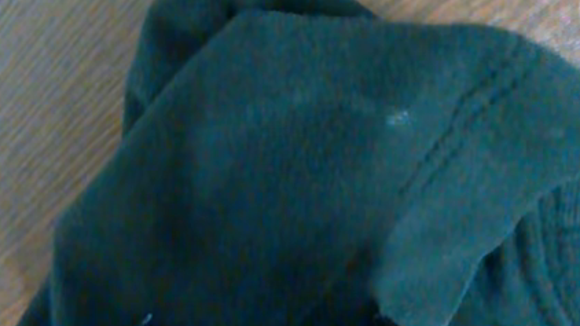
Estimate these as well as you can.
Prompt: If I'm looking through this camera, how far away is point (x=433, y=132)?
Response: 0.094 m.

Prompt: camera to point (x=287, y=146) distance pls
Response: 0.097 m.

Prompt: Distance from point (x=268, y=156) to point (x=430, y=319)?
Response: 0.052 m.

Prompt: Find the distance between point (x=223, y=0) and the camera.
Response: 0.110 m.

Prompt: For this image, determine the depth of point (x=179, y=132).
Response: 0.100 m.

Prompt: What's the distance from my viewpoint to point (x=430, y=319)?
Response: 0.101 m.

